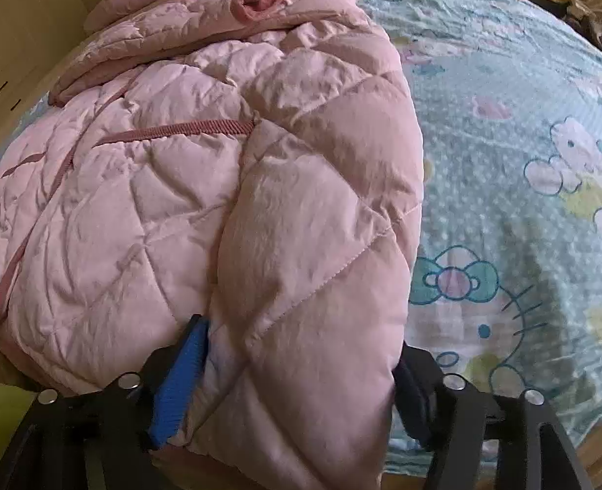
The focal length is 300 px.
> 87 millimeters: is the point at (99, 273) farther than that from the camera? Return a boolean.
true
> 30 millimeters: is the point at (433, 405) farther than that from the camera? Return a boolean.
true
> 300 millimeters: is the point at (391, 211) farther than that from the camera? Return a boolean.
false
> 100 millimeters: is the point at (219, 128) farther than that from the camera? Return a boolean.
true
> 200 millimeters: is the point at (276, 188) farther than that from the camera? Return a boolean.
false
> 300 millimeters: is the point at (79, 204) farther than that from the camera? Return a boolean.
false
